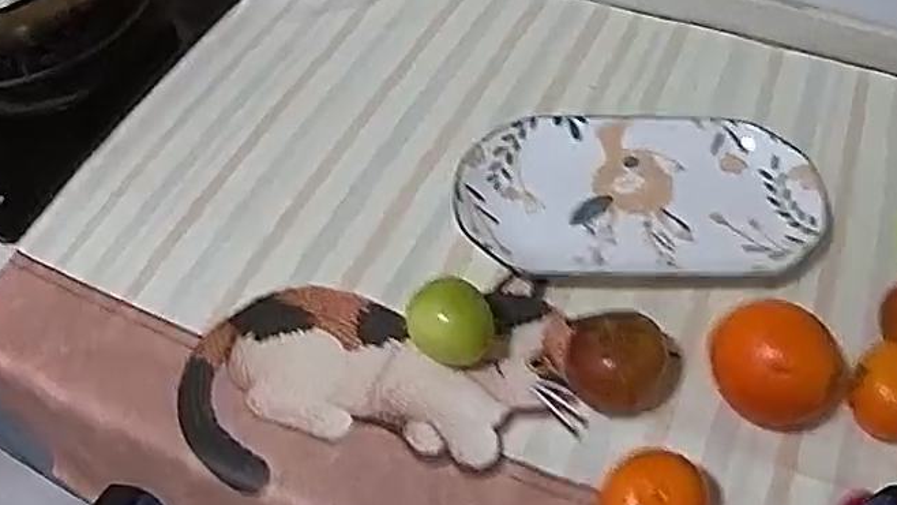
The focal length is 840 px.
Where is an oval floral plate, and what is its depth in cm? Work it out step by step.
Position in the image: (640, 197)
Endpoints: (450, 199), (829, 199)
Size in the image = 829 - 450 = 379 px
True size ≈ 28.3 cm
Depth = focal length · true size / size in the image = 840 · 28.3 / 379 = 62.7 cm
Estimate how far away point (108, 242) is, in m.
0.630
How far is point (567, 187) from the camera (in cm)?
63.8
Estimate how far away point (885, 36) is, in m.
0.702
